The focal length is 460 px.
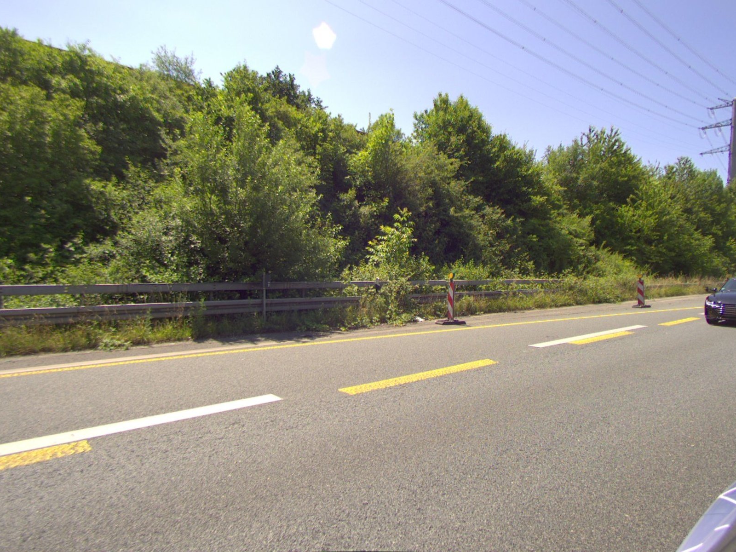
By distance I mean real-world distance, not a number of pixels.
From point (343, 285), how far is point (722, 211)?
6823 centimetres

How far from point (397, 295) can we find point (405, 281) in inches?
21.3

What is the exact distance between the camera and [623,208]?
3879 cm

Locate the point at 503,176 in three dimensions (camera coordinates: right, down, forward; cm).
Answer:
(843, -593, 2826)

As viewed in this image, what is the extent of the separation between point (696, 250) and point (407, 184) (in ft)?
130

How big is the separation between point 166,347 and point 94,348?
1.31 meters

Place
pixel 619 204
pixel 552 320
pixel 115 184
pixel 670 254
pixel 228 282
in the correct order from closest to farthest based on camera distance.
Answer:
1. pixel 228 282
2. pixel 115 184
3. pixel 552 320
4. pixel 670 254
5. pixel 619 204

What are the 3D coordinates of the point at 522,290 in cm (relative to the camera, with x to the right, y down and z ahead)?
(656, 61, 1934)

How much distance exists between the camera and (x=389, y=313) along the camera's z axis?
13.4 meters

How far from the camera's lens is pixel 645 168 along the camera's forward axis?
44.8m

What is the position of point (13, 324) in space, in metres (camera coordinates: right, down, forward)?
(-6.44, 0.86, 8.29)

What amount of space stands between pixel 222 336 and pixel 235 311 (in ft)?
2.89

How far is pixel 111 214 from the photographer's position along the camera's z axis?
11.7m

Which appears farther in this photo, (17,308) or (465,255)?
(465,255)

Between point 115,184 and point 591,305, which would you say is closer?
point 115,184

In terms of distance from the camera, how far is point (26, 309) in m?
8.46

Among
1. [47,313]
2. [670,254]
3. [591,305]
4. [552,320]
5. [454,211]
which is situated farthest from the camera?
[670,254]

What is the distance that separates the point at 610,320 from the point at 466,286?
5351 millimetres

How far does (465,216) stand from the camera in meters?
24.4

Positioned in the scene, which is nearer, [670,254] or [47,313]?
[47,313]

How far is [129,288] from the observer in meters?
9.79

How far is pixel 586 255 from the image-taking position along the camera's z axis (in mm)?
30424

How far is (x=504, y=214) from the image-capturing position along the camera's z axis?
25838 millimetres
